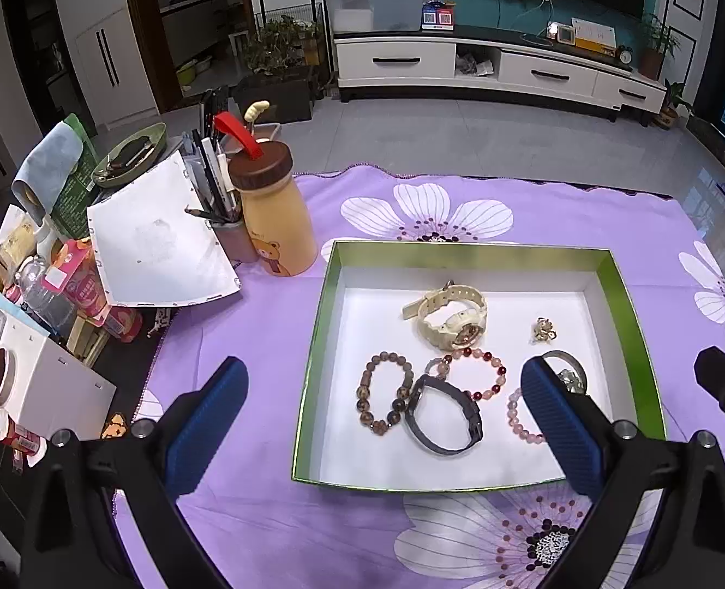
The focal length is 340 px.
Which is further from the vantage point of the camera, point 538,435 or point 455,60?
point 455,60

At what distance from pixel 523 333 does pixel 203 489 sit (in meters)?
0.34

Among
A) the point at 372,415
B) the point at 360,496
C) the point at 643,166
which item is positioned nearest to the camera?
the point at 360,496

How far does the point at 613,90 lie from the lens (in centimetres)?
123.6

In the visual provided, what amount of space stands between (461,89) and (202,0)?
2754 millimetres

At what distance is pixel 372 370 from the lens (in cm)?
29.9

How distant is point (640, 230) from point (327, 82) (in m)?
1.77

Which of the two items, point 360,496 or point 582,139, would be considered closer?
point 360,496

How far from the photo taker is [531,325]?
309mm

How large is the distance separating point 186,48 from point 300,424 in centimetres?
327.4

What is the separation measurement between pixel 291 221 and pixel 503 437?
282 millimetres

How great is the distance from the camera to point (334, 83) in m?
1.59

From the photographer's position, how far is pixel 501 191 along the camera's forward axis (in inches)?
16.99

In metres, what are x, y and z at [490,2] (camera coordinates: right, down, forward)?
(0.691, -1.601, 1.218)

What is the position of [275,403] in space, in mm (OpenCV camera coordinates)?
(-80, 100, 290)

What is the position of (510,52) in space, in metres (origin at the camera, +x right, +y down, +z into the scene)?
(0.730, -1.197, 1.230)

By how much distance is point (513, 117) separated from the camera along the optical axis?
1431mm

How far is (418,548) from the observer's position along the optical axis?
0.680ft

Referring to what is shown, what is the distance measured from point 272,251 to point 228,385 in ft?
0.85

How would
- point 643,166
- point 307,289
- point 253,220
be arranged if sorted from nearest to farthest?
point 253,220 < point 307,289 < point 643,166

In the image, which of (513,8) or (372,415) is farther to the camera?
(513,8)

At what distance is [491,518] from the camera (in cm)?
21.4

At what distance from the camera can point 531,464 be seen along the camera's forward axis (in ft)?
0.76
